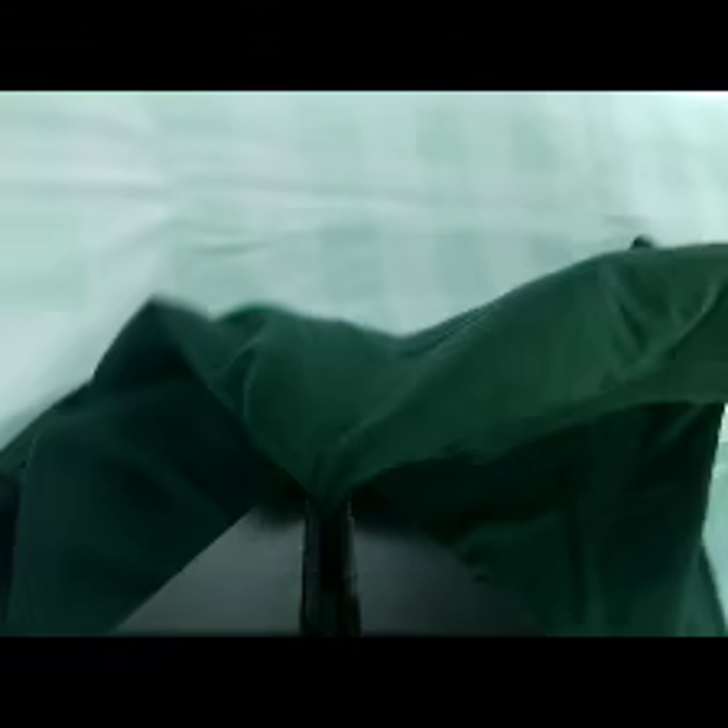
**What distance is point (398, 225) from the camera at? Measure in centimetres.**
41.3 cm

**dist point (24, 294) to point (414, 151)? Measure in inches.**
8.9 in

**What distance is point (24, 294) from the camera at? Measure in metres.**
0.299 m

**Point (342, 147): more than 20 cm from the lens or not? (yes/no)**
Yes

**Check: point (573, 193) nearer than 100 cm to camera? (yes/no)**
Yes

